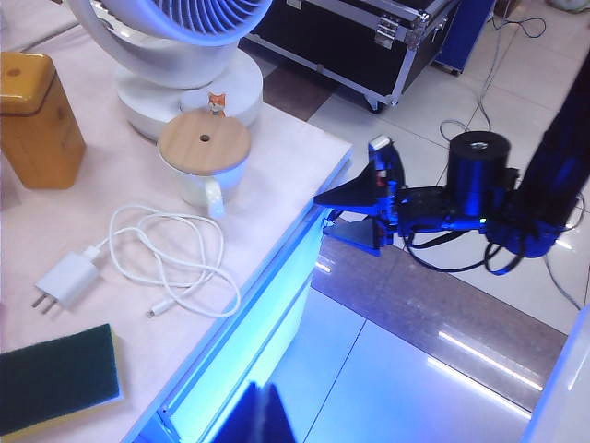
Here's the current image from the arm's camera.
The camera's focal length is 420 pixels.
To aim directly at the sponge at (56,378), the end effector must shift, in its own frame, down.
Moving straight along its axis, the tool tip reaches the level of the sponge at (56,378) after 18.5 cm.
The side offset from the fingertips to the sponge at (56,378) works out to 20.5 cm left.
